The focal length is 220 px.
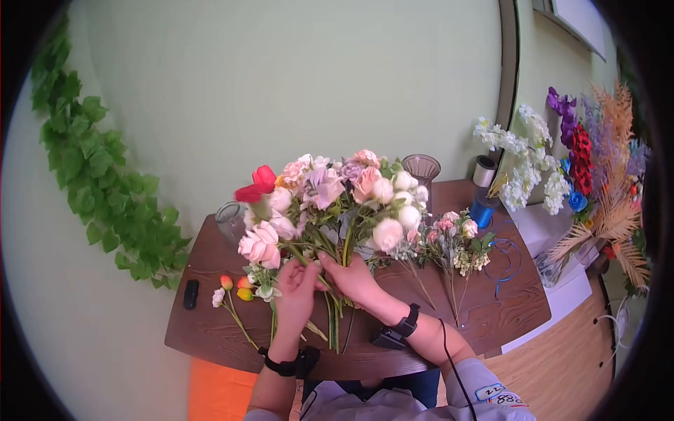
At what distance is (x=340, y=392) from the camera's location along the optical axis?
448mm

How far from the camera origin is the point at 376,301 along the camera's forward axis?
1.078ft

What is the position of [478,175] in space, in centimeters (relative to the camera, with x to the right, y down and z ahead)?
(54.6, -11.8, 65.2)

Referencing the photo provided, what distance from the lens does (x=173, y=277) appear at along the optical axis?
26.62 inches

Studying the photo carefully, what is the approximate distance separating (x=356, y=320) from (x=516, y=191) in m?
0.610

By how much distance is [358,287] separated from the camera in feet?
1.106

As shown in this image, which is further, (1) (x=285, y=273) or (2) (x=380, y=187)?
(1) (x=285, y=273)

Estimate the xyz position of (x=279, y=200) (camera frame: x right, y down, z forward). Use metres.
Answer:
(-0.066, -0.009, 0.276)

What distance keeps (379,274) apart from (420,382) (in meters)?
0.372

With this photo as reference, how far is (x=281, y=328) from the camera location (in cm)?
31.2

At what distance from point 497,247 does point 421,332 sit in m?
0.393

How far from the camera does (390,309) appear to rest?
0.326 m

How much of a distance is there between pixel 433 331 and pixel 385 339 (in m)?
0.089

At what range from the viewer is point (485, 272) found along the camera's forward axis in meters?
0.451

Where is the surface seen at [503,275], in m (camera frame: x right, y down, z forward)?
(0.472, 0.186, 0.426)

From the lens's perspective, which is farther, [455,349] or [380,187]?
[455,349]

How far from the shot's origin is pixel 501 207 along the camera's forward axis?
569 mm

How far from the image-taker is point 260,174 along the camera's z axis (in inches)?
12.80

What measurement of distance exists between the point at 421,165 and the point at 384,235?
0.370 metres

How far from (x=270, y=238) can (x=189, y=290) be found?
1.851ft
